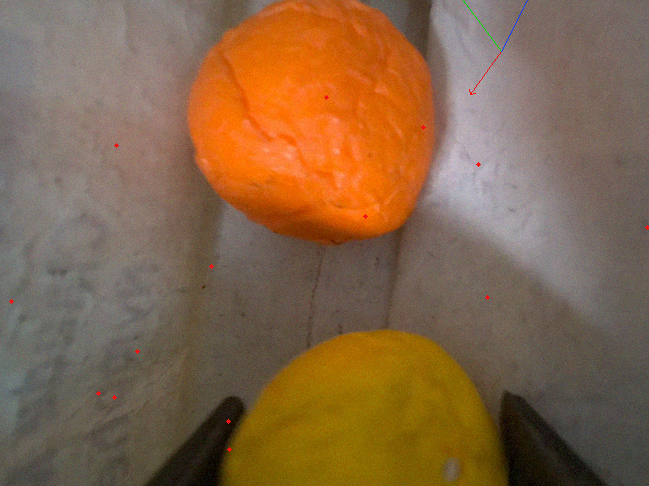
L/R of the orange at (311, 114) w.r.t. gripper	Left
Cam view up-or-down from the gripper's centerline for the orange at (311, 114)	Up
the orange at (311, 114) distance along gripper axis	1.3 inches
